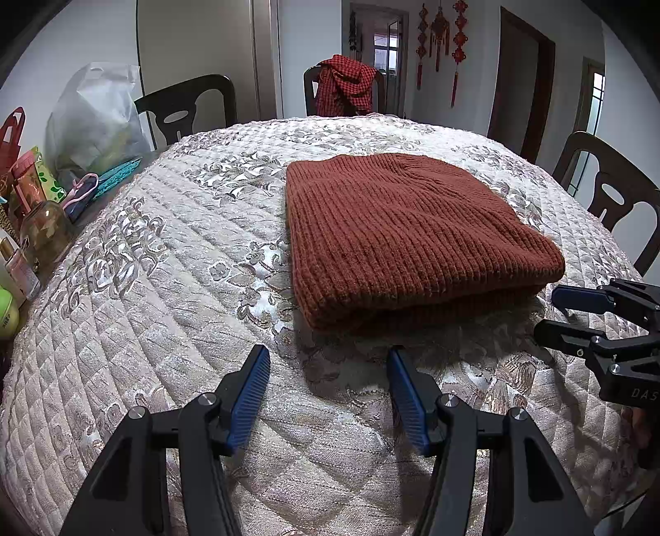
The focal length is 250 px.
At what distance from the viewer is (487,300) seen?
128 millimetres

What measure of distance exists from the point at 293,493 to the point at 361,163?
0.861ft

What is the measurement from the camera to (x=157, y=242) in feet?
0.656

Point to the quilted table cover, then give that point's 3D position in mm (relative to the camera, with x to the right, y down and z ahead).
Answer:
(164,288), at (-119, 4, 161)

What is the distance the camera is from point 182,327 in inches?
5.47

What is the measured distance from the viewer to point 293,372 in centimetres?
12.2

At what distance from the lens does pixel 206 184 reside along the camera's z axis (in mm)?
280

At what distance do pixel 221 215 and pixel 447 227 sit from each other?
0.199 m

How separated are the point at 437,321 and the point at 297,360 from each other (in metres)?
0.079

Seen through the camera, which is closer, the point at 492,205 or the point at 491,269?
the point at 491,269

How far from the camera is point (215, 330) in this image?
5.45 inches

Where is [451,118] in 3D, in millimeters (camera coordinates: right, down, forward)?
(1322, -1750, 2032)

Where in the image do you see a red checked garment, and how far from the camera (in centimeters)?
[346,84], 90.1 centimeters

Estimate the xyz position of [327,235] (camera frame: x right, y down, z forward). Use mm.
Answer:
(1, -24, 127)

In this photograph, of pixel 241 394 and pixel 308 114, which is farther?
pixel 308 114

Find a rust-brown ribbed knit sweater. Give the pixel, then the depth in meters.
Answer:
(408,230), 0.127 meters

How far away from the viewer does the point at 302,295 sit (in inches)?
4.69

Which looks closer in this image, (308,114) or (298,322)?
(298,322)

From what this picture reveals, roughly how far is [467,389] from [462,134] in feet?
2.221

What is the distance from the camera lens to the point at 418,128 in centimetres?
49.9
